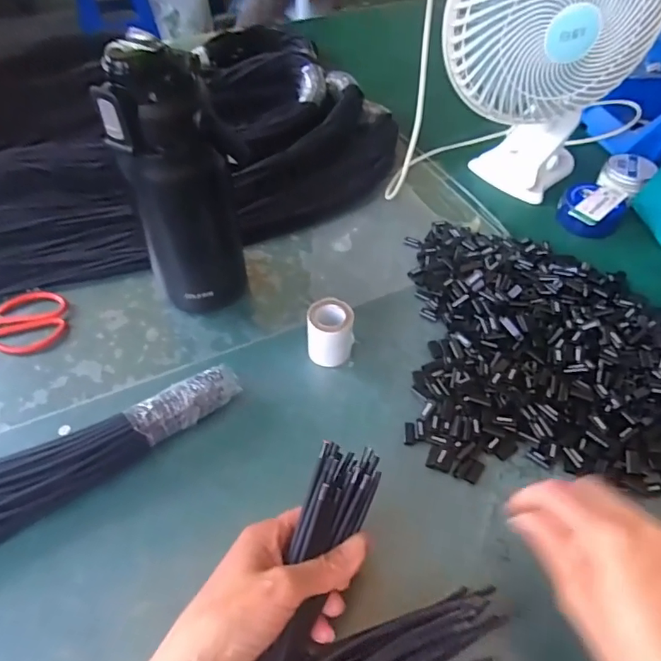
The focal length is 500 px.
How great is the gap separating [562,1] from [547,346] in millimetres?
309

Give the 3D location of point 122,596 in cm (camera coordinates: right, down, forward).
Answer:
(-14.6, 18.6, 35.2)

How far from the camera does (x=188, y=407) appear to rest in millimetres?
420

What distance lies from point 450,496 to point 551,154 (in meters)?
0.494

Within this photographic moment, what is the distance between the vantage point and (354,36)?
1021 mm

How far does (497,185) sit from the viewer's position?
2.225 ft

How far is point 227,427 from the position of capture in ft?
1.442

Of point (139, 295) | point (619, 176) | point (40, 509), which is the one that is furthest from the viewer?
point (619, 176)

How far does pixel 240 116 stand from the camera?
2.451 feet

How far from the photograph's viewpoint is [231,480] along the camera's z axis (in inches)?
16.23

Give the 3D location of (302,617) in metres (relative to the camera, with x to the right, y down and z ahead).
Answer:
(-0.017, 0.177, 0.310)

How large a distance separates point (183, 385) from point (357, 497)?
184 millimetres

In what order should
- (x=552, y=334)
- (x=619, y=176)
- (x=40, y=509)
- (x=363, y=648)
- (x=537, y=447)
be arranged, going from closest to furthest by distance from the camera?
(x=363, y=648) < (x=40, y=509) < (x=537, y=447) < (x=552, y=334) < (x=619, y=176)

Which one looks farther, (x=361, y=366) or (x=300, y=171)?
(x=300, y=171)

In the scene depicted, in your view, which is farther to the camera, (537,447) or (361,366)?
(361,366)

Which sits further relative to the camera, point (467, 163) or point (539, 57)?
point (467, 163)

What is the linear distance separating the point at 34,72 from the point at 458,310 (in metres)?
0.735

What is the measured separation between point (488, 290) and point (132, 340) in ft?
1.188

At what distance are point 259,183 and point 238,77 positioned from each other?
0.213 m

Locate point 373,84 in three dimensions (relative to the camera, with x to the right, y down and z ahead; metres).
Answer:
(0.091, -0.516, 1.057)

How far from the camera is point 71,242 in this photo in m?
0.586

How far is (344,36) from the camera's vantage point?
102.6 centimetres

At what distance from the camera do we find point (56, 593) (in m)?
0.346
